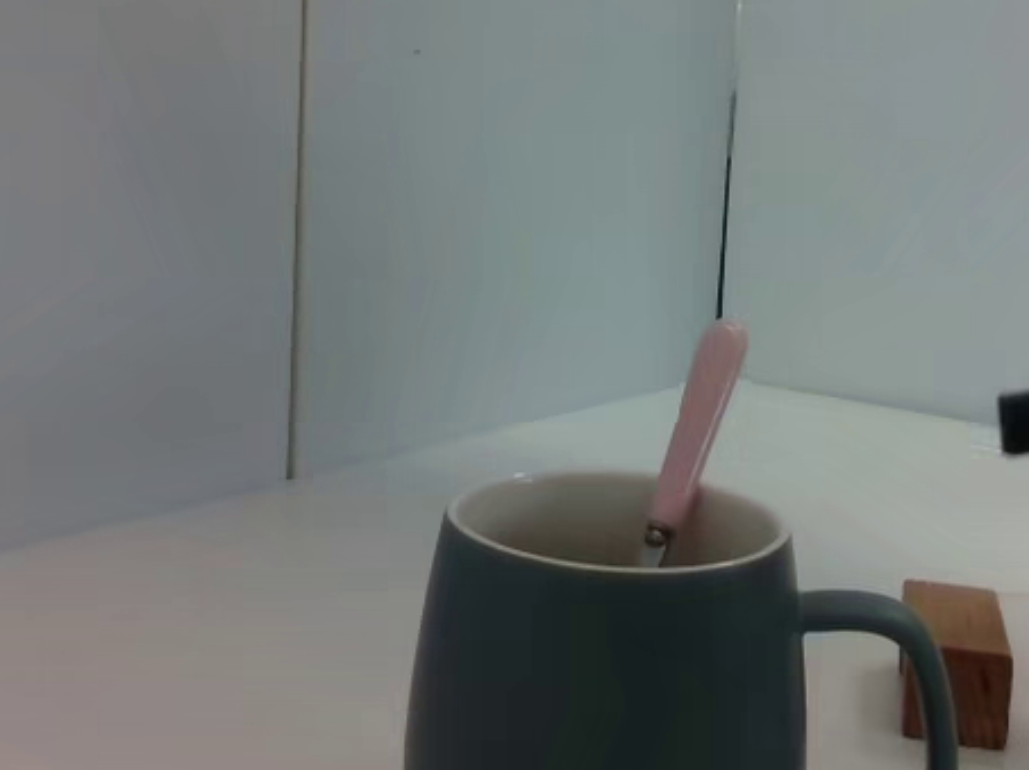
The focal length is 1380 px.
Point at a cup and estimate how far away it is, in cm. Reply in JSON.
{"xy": [575, 666], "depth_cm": 27.0}
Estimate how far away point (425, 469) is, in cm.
74.5
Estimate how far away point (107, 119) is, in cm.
59.0
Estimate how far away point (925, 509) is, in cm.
70.7
